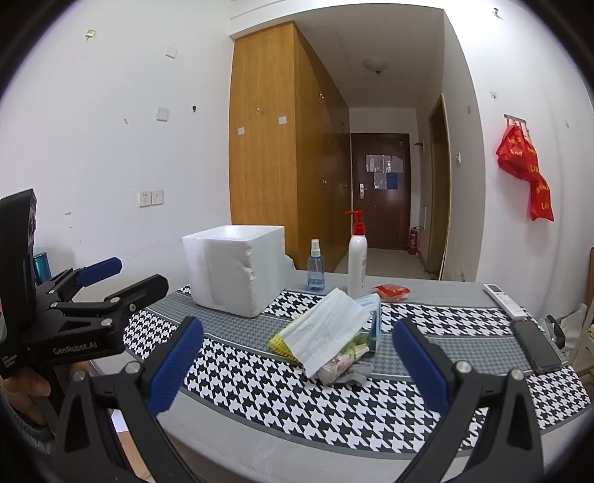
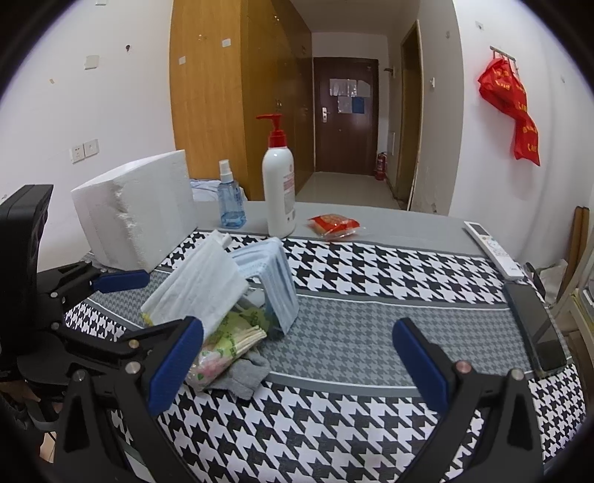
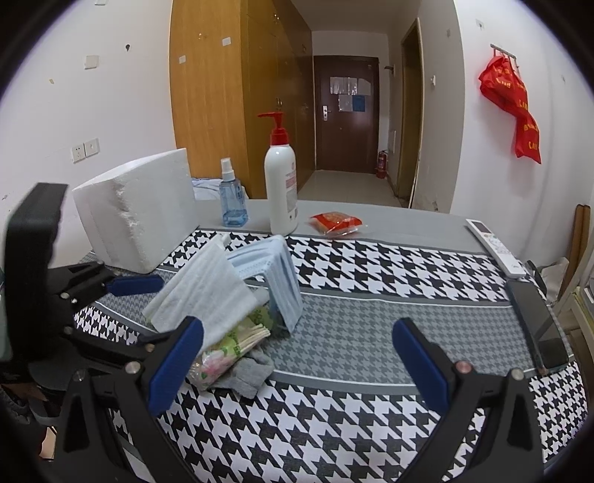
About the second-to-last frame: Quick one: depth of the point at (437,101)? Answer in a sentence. The point at (437,101) sits 43.0 inches from the camera.
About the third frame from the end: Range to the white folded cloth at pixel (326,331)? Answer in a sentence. The camera sees the white folded cloth at pixel (326,331) at a depth of 11.9 inches.
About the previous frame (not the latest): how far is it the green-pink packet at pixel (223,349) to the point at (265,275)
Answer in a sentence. The estimated distance from the point at (265,275) to the green-pink packet at pixel (223,349) is 2.7 inches.
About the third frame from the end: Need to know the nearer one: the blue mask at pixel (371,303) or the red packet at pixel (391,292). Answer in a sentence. Out of the blue mask at pixel (371,303) and the red packet at pixel (391,292), closest to the camera is the blue mask.
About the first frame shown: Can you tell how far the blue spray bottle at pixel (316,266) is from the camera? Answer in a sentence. The camera's distance to the blue spray bottle at pixel (316,266) comes out to 21.7 inches.
